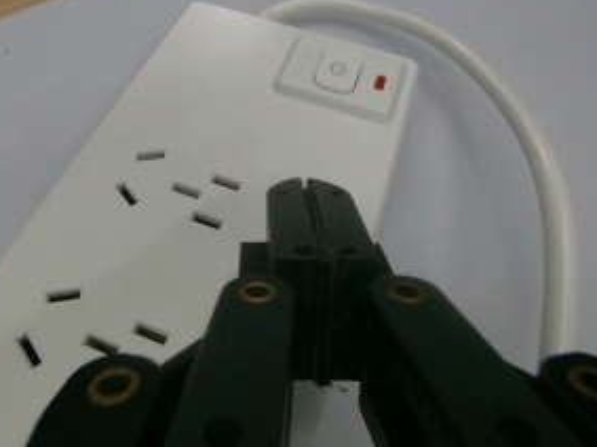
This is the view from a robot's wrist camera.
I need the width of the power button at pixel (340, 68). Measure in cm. 1.3 centimetres
